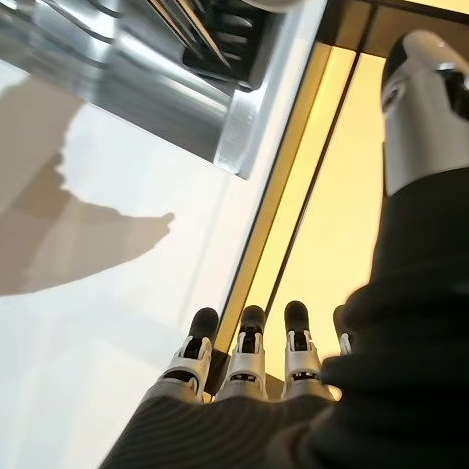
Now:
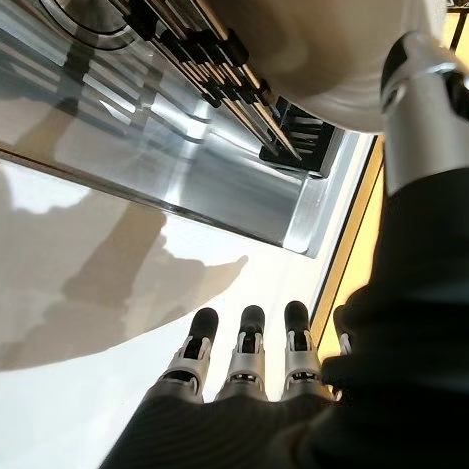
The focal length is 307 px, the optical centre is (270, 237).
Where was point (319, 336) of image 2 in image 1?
[255, 258]
